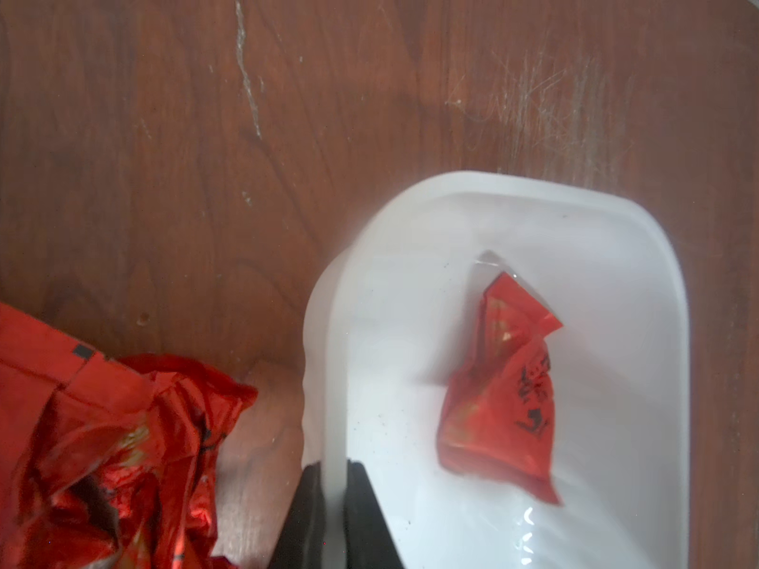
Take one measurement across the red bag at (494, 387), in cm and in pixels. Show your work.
Actual size ~ 5.3 cm
Edges: (449, 387), (552, 388)
Size in pixels = sqrt((552 - 449)**2 + (388 - 387)**2) = 103 px
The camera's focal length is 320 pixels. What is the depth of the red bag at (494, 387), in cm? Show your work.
Distance from the camera = focal length * actual size / size in pixels = 320 * 5.3 / 103 = 16.5 cm
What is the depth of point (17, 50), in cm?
11.3
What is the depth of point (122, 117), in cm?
12.3
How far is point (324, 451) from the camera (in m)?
0.084
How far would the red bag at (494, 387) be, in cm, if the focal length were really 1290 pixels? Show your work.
Distance from the camera = focal length * actual size / size in pixels = 1290 * 5.3 / 103 = 66.4 cm
